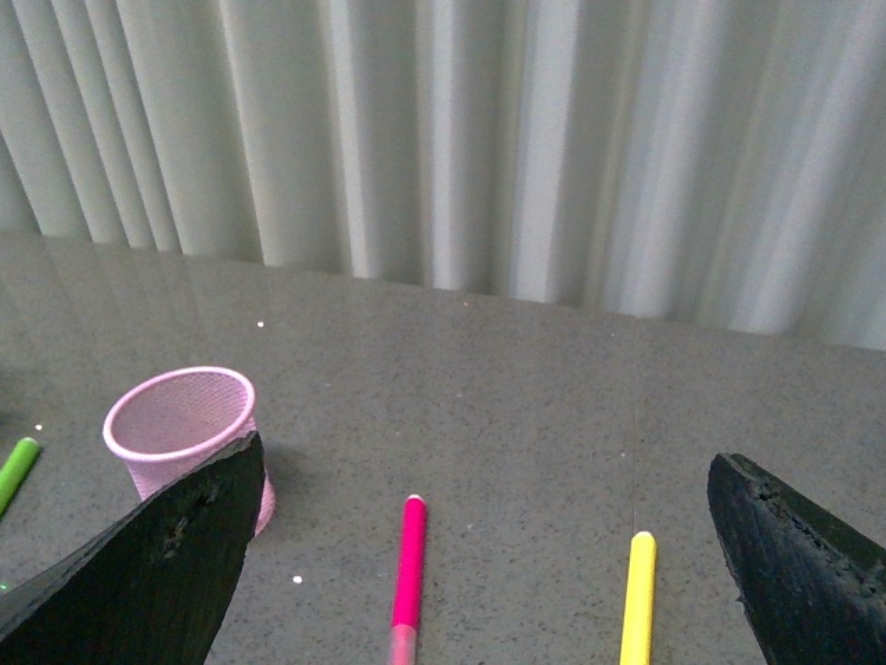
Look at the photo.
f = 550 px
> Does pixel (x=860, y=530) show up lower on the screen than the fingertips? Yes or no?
Yes.
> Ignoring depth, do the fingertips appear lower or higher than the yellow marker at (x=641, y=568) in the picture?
Higher.
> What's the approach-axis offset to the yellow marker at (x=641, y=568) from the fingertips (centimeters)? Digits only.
15.1
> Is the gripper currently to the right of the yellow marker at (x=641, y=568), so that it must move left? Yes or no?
No.
